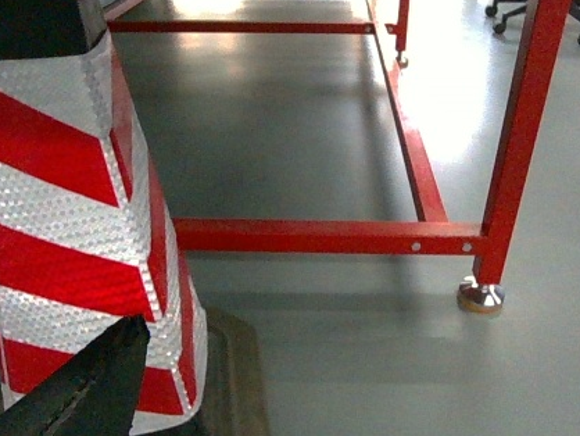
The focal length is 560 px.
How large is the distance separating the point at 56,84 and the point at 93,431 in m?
0.437

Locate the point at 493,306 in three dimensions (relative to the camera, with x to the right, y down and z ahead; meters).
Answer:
(0.339, 0.147, 0.919)

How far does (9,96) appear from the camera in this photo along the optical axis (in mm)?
460

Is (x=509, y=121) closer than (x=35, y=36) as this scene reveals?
No

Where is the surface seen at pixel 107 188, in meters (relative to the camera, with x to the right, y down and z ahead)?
(-0.163, -0.027, 0.506)

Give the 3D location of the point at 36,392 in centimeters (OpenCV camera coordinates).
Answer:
(-3.5, 2.4, 7.9)

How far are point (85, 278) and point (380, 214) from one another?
29.52 inches

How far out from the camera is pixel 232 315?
0.896 meters

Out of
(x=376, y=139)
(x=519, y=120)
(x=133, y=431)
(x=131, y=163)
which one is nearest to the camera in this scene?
(x=131, y=163)

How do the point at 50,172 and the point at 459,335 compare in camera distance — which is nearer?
the point at 50,172

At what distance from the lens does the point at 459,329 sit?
896mm

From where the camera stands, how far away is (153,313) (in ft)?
1.879

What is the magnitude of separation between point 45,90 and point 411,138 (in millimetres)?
841

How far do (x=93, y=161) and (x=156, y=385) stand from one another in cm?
26.0

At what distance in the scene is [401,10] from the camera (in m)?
1.960

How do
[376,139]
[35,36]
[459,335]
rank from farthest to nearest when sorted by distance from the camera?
[376,139]
[459,335]
[35,36]

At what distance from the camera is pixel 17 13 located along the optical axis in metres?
0.436

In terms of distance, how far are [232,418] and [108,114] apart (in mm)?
431

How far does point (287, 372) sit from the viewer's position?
0.830 meters

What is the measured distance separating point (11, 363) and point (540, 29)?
2.310 feet

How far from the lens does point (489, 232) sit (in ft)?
2.817

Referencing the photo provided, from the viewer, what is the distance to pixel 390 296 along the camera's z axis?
965 mm

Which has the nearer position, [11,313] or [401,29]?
[11,313]
